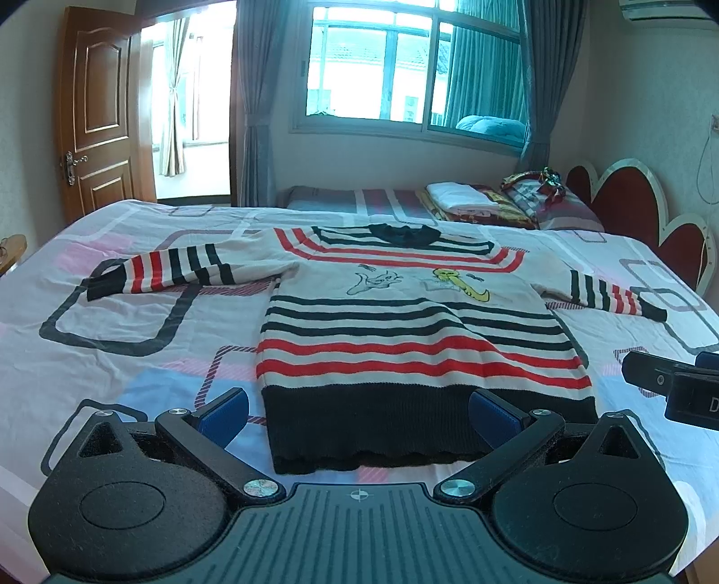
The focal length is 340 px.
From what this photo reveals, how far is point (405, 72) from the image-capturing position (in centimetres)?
181.5

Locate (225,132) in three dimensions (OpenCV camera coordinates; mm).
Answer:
(-1433, -1906, 3012)

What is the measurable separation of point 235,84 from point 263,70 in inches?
7.98

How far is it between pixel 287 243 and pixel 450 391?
0.41 meters

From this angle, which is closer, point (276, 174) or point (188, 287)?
point (188, 287)

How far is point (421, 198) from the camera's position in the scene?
2.02m

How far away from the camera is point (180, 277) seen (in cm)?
49.2

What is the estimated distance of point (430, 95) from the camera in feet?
6.11

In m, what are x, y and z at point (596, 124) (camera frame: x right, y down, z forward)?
(1.641, -1.306, 1.643)

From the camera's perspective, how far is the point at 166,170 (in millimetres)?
3034

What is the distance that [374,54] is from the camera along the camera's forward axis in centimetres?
173.3

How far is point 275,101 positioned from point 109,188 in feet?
3.87

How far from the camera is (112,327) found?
1.249ft

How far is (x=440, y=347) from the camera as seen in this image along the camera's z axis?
40.1cm

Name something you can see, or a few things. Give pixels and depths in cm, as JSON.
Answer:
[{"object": "small striped sweater", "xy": [405, 324], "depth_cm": 44.3}]

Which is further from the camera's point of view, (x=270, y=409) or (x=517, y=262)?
(x=517, y=262)

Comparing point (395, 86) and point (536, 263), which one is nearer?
point (536, 263)

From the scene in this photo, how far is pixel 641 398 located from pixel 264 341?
20.29 inches
